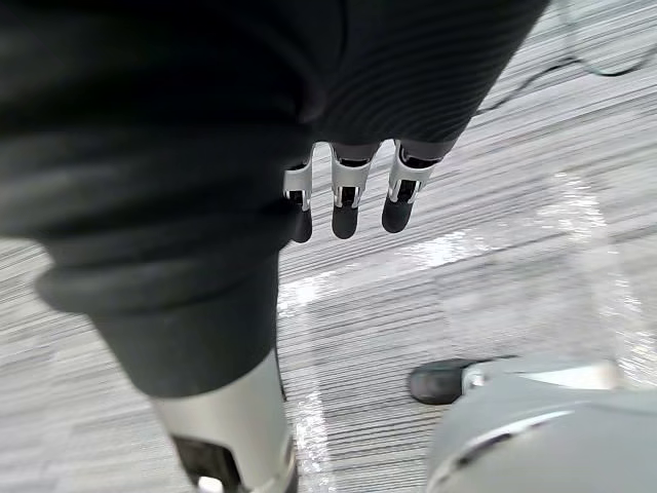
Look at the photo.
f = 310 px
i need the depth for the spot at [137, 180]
4.2 cm
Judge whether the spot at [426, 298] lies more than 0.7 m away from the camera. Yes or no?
No
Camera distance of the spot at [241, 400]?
6.3 cm
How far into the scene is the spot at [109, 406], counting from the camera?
64.9 cm
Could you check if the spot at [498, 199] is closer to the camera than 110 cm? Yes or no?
Yes
